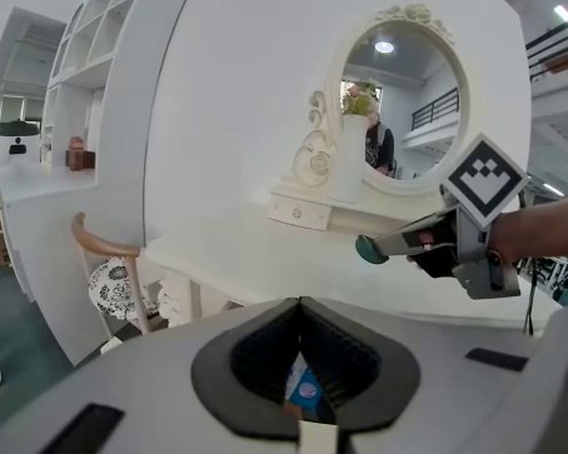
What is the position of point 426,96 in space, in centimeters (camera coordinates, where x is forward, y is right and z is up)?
(45.9, 48.7, 44.6)

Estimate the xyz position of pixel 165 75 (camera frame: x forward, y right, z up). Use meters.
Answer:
(0.632, -0.553, 0.670)

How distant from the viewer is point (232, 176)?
68.4cm

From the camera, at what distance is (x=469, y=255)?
13.2 centimetres

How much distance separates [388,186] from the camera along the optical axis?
539mm

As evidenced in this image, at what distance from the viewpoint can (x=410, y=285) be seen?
30.2cm

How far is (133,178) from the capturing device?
732mm

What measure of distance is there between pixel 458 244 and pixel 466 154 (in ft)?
0.281

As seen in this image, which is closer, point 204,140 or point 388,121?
point 388,121

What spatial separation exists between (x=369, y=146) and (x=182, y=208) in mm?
788

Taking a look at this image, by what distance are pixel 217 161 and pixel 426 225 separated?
27.62 inches

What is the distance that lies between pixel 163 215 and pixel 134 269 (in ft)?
1.474

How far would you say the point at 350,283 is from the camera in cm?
29.5

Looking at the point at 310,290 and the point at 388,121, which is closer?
the point at 310,290

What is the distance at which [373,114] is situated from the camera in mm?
427

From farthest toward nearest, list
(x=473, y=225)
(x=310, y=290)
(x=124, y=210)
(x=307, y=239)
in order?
(x=124, y=210) → (x=307, y=239) → (x=310, y=290) → (x=473, y=225)

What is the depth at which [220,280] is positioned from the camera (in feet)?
0.842

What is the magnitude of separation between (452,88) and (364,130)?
44.2 cm

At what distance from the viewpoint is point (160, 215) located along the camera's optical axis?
2.700ft

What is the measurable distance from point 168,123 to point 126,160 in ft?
0.806

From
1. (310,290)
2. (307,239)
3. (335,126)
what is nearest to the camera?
(310,290)

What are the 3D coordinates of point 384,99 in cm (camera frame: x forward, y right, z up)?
(50.1, 33.6, 42.9)

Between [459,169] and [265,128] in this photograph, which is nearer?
[459,169]
